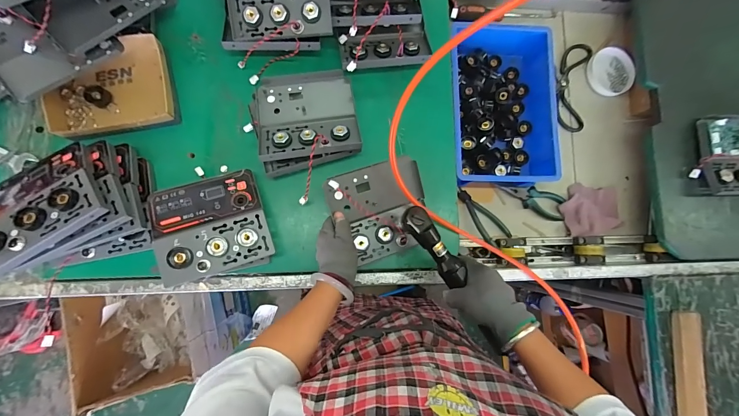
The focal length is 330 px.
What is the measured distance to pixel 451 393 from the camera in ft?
0.845

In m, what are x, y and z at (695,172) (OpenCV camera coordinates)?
(0.600, -0.066, 0.602)

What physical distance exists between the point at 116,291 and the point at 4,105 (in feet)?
1.120

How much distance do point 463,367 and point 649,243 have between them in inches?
22.74

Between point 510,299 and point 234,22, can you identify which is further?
point 234,22

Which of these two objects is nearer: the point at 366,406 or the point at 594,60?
the point at 366,406

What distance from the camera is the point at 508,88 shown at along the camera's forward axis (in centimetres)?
64.2

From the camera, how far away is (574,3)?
0.702 meters

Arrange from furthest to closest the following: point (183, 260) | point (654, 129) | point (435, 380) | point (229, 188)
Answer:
1. point (654, 129)
2. point (229, 188)
3. point (183, 260)
4. point (435, 380)

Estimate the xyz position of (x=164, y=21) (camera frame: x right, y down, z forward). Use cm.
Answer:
(-34.4, -31.3, 54.9)

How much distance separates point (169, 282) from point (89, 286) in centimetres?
16.5

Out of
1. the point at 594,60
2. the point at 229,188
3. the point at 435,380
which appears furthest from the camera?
the point at 594,60

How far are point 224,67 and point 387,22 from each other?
11.27 inches

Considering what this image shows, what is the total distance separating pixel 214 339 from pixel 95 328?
0.278m

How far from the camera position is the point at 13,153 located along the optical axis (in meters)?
0.505

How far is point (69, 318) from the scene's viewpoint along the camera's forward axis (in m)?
0.760

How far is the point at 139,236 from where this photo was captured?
1.640ft

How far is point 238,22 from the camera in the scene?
0.515 metres

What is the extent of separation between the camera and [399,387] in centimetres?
25.6

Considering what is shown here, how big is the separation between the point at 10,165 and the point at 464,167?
0.759m

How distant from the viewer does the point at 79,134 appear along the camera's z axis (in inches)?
20.00

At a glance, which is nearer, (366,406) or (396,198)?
(366,406)

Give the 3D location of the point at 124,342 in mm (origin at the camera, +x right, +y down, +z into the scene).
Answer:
(-691, 380, 920)
